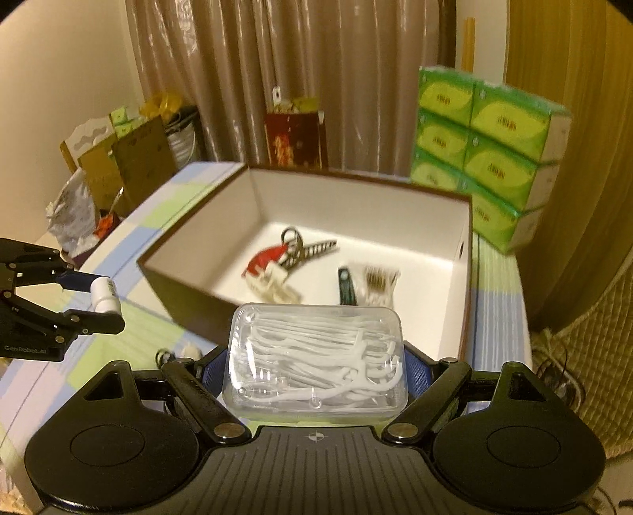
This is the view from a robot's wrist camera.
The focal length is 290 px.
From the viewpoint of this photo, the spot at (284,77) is 122.2 cm away.
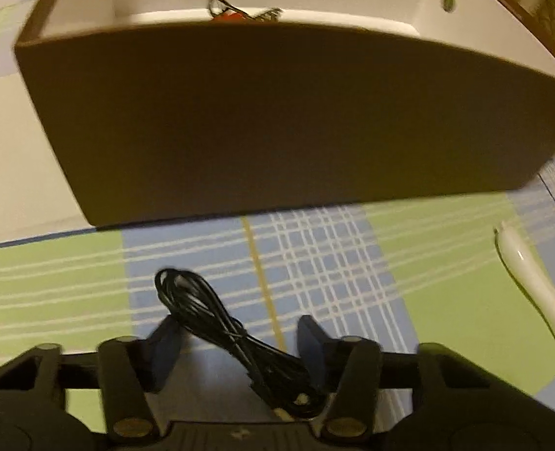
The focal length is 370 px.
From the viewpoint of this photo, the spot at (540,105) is 16.5 cm away.
